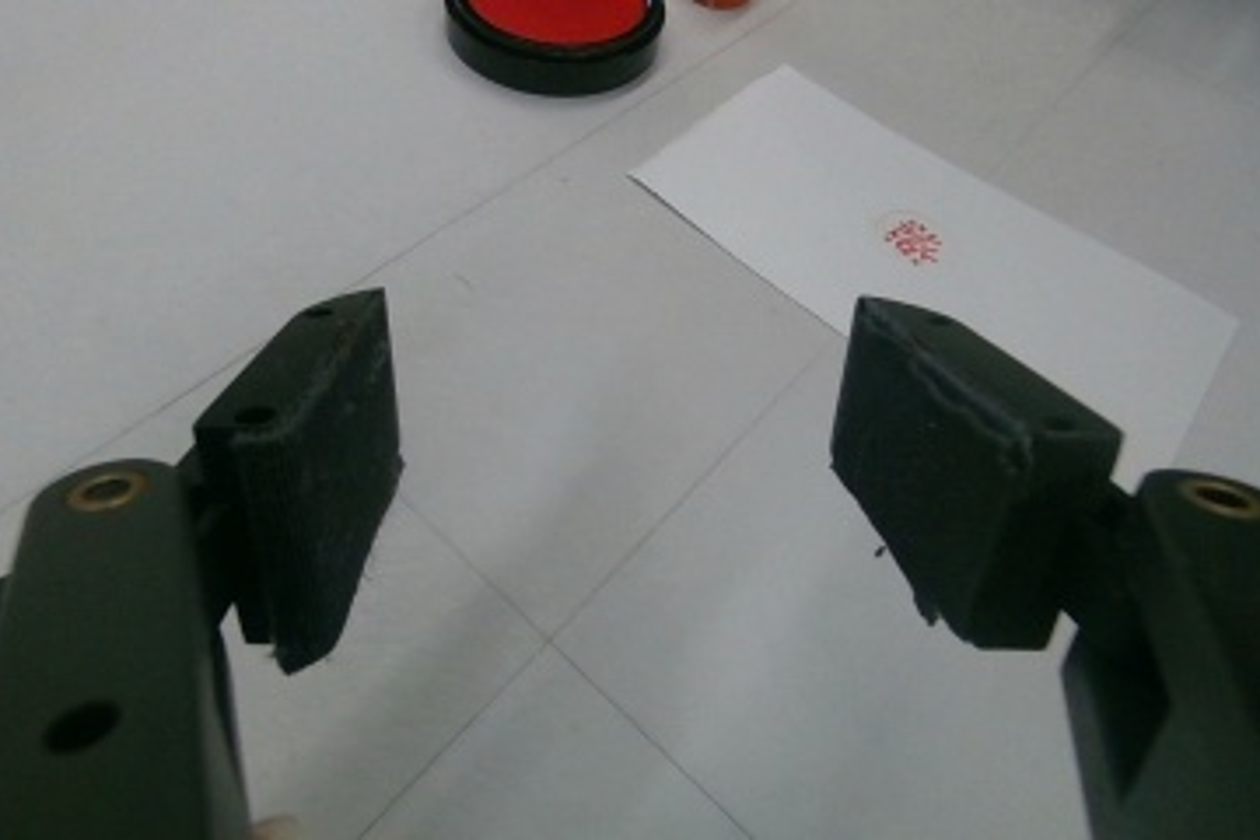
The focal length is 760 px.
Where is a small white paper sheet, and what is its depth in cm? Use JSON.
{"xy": [848, 215], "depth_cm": 21.3}
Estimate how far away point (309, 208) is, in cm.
19.5
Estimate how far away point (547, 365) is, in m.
0.18
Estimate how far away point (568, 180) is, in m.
0.21
